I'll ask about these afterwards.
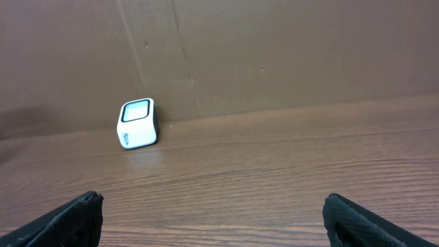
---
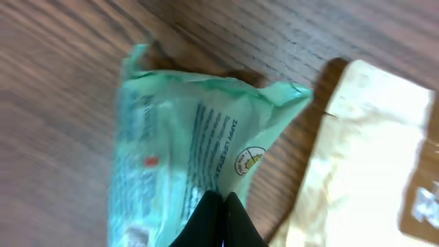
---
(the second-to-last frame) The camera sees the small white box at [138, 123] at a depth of 21.2 inches.
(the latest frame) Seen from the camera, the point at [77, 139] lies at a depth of 4.8 inches.
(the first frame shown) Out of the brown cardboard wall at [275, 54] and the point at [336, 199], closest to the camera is the point at [336, 199].
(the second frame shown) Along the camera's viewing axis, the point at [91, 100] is 4.5 inches out.
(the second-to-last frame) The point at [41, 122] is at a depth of 30.0 inches.
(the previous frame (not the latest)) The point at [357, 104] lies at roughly 21.8 inches from the camera.
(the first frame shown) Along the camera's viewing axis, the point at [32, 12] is 23.4 inches out.
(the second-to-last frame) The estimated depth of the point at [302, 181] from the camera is 13.9 inches.
